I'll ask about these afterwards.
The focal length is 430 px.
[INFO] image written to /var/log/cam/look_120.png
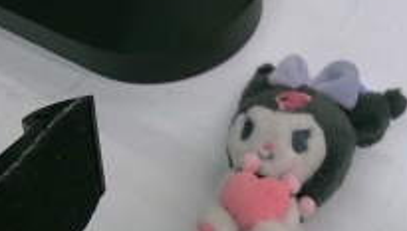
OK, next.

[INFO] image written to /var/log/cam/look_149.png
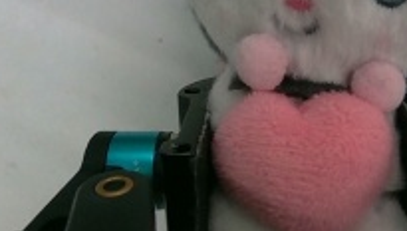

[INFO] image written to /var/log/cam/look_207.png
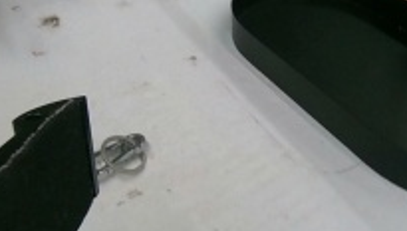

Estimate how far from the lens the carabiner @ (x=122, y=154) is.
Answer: 29 centimeters
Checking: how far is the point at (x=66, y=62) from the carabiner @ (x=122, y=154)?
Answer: 13 centimeters
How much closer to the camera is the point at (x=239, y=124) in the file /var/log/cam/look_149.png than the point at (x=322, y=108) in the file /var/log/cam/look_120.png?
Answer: 12 centimeters
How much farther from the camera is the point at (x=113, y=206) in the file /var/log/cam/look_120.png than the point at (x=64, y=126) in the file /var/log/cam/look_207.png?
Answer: 16 centimeters
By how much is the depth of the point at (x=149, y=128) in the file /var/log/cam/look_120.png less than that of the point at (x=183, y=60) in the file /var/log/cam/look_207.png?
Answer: 11 centimeters
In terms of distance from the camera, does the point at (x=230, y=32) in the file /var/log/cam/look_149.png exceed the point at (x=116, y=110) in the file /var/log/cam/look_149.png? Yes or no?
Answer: No
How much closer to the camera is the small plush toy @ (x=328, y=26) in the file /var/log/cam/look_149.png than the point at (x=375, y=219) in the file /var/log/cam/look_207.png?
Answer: 17 centimeters
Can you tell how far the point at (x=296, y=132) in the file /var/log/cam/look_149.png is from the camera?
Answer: 7 centimeters
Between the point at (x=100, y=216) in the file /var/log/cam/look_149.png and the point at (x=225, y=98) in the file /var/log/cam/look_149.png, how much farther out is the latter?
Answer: 2 centimeters
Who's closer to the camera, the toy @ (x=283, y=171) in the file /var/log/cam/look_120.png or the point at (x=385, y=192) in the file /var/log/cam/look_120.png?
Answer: The toy @ (x=283, y=171) in the file /var/log/cam/look_120.png
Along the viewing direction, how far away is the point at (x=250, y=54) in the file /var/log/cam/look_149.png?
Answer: 8 centimeters
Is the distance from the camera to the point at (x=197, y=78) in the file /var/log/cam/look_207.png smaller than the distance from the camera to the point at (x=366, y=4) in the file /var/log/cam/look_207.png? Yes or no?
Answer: Yes
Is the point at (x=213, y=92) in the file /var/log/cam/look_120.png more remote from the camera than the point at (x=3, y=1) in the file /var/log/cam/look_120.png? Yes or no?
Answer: No
